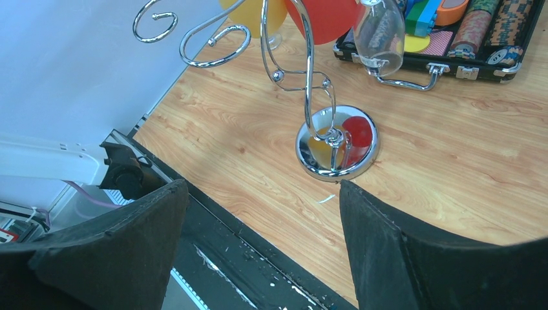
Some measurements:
* **required lateral move for the case handle:** right
* **the case handle ahead of fingertips along the approach axis (cm):** 31.1
